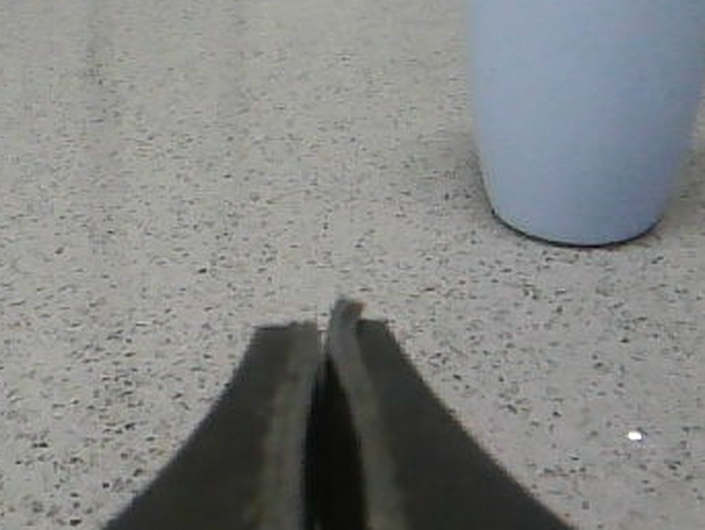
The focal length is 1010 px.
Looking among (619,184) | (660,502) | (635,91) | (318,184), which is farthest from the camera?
(318,184)

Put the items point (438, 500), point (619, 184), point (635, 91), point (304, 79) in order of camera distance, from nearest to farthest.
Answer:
point (438, 500) < point (635, 91) < point (619, 184) < point (304, 79)

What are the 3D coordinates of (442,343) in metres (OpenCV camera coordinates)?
(0.023, 0.020, 0.269)

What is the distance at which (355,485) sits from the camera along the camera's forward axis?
90 millimetres

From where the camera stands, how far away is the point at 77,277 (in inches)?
11.82

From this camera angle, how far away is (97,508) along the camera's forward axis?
21.9 cm

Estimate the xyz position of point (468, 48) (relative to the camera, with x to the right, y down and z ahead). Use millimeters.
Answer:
(35, -65, 299)

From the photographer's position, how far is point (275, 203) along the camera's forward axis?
1.116ft

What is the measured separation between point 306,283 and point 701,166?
15.4cm

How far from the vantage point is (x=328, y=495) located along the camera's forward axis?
0.105 metres

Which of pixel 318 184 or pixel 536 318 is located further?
pixel 318 184

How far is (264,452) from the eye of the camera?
89 mm

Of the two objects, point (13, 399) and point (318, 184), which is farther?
point (318, 184)

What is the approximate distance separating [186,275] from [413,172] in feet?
0.324

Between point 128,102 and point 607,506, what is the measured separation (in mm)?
281

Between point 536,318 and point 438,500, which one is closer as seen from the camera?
point 438,500

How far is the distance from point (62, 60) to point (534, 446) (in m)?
0.329

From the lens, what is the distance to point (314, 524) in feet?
0.328

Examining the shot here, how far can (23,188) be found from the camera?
35.4 cm

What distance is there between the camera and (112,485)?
0.224m

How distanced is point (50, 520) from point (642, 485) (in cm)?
12.4

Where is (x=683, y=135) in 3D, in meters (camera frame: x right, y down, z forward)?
(0.096, -0.038, 0.295)

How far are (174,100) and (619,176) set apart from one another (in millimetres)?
208
